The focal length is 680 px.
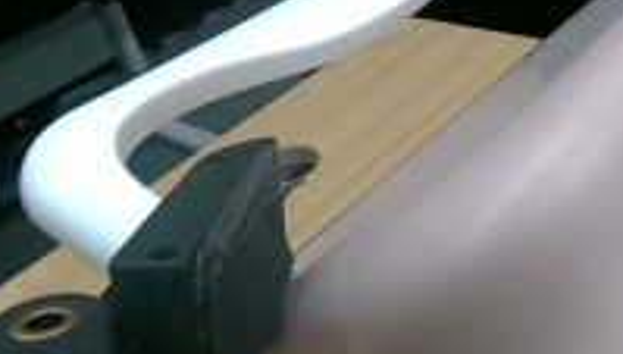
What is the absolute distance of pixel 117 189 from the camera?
0.123 meters

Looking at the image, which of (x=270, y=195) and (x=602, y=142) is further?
(x=270, y=195)

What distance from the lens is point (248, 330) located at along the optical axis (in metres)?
0.086

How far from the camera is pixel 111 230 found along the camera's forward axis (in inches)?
4.45

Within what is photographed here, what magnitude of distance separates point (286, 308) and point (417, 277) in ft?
0.087

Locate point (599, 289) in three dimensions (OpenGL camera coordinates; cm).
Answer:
(2.9, -1.2, -6.5)

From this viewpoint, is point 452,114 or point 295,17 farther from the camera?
point 452,114

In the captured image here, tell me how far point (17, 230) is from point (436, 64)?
58.53 inches

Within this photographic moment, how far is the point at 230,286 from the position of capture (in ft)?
0.265

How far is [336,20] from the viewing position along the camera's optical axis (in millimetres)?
157

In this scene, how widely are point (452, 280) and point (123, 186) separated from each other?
2.85 inches

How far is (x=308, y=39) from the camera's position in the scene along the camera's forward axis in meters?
0.154

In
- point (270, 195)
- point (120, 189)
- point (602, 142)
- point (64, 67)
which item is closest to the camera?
point (602, 142)

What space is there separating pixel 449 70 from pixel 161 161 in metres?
1.392

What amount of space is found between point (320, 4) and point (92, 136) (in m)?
0.058

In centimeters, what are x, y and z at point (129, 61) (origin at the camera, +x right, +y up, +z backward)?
(-45.8, 29.9, -188.1)

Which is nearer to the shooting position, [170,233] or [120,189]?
[170,233]

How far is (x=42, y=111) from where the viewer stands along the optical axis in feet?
7.318

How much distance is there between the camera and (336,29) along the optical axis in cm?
15.5

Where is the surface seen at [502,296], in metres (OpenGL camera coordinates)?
(0.020, -0.012, -0.067)

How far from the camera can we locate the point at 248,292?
8.6 cm

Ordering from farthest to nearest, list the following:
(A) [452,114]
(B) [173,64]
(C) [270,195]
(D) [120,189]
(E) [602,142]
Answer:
(A) [452,114], (B) [173,64], (D) [120,189], (C) [270,195], (E) [602,142]
